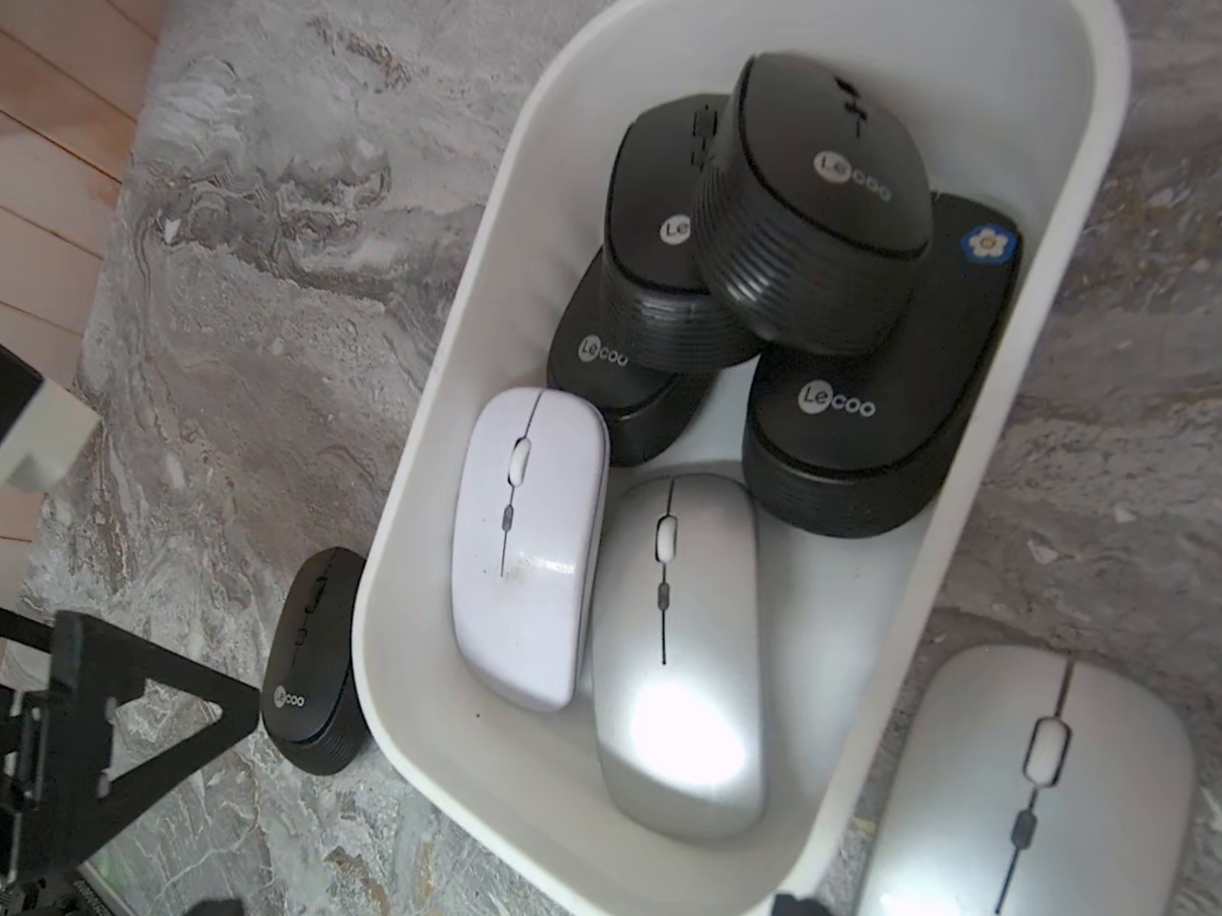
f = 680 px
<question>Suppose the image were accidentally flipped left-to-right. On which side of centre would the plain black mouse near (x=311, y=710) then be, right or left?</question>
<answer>Right</answer>
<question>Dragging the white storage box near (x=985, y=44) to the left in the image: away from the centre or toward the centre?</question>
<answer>Toward the centre</answer>
